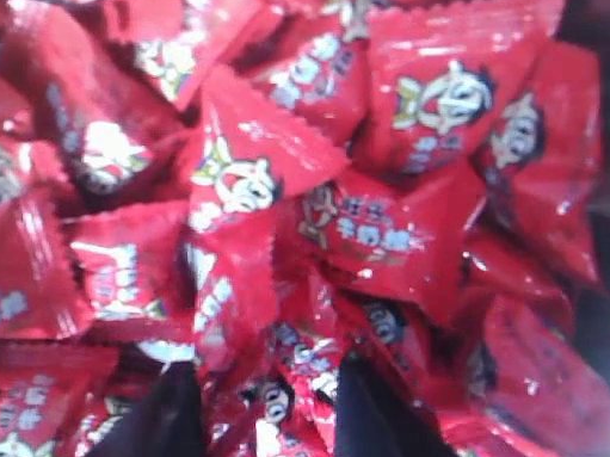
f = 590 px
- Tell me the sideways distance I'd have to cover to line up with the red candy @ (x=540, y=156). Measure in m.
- right 0.044 m
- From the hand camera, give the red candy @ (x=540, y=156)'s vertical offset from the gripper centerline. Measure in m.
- up 0.052 m
